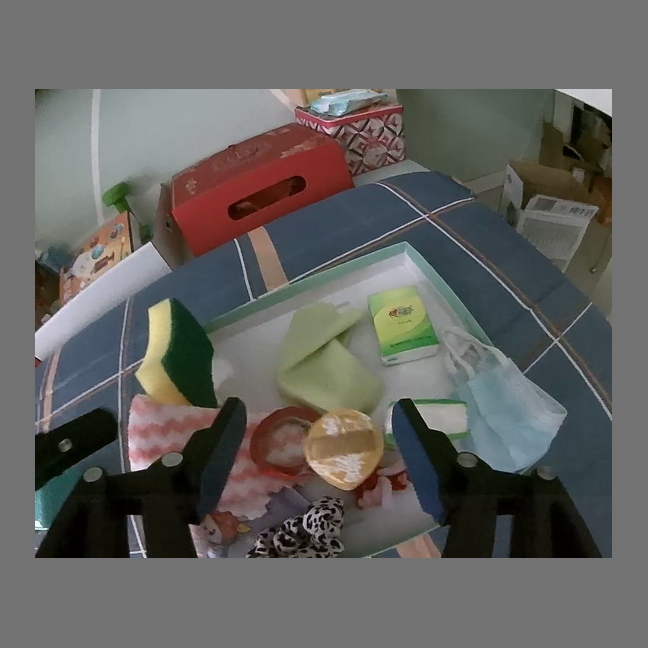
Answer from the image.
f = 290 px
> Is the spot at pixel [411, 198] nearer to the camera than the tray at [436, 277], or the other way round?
Going with the tray at [436, 277].
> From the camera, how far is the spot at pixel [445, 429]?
Around 14.2 cm.
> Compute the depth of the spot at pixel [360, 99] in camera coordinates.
About 45.4 cm.
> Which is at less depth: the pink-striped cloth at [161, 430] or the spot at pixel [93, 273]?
The pink-striped cloth at [161, 430] is closest.
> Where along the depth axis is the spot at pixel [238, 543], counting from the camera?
Around 17.4 cm.
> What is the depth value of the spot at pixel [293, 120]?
It's roughly 61.0 cm from the lens.
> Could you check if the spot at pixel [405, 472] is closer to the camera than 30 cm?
yep
